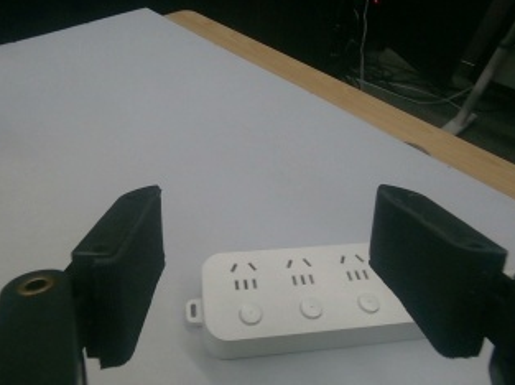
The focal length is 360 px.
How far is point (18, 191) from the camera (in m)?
0.34
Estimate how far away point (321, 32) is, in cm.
153.2
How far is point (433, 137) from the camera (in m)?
0.47
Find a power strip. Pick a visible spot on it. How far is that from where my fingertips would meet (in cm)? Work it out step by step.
Where the fingertips would meet: pixel (256, 208), depth ≈ 11.2 cm
Power strip: pixel (293, 300), depth ≈ 24.5 cm
Ahead = object depth − fingertip depth = 24.5 − 11.2 = 13.3 cm
Right of the fingertips ≈ 3.6 cm
Down from the fingertips ≈ 7.1 cm
Total distance = √(ahead² + right² + down²) = √(13.3² + 3.6² + 7.1²) = 15.5 cm
